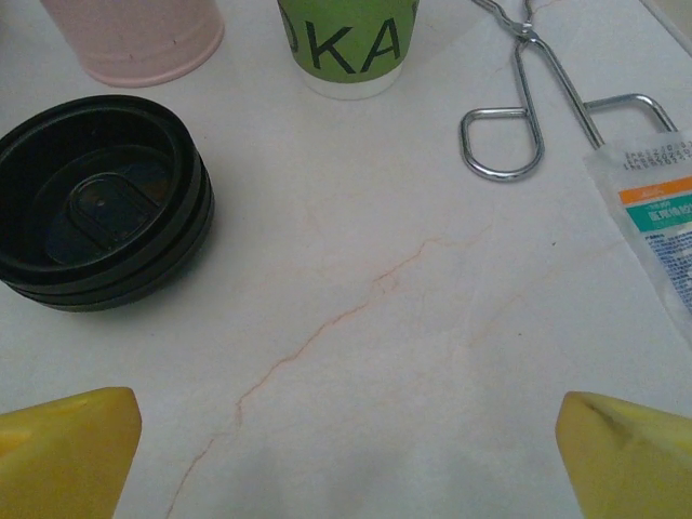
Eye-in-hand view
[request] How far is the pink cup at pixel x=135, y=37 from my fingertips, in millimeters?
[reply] It measures 227mm.
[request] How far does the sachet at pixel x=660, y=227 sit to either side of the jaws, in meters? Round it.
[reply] About 0.14m to the right.
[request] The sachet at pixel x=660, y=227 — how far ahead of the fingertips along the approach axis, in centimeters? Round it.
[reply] 10cm.
